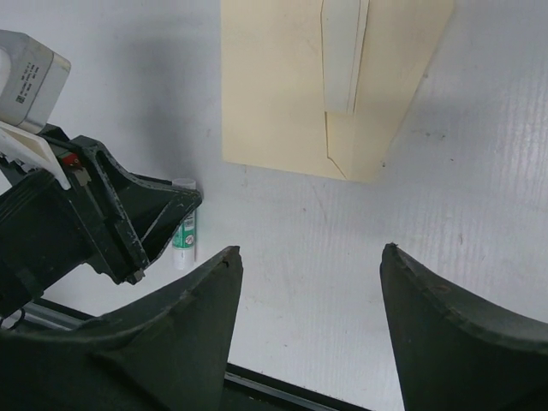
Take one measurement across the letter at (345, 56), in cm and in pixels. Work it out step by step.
Physical size ≈ 2.6 cm
Opposite edges: (323, 56), (360, 56)
Size in the image = 360 − 323 = 37 px
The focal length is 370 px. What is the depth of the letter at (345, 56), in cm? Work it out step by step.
Depth = focal length × physical size / size in the image = 370 × 2.6 / 37 = 26.0 cm
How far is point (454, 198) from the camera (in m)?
0.25
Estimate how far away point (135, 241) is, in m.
0.25
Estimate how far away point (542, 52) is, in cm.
20.7
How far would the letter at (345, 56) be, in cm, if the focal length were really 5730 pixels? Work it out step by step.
Depth = focal length × physical size / size in the image = 5730 × 2.6 / 37 = 402.6 cm
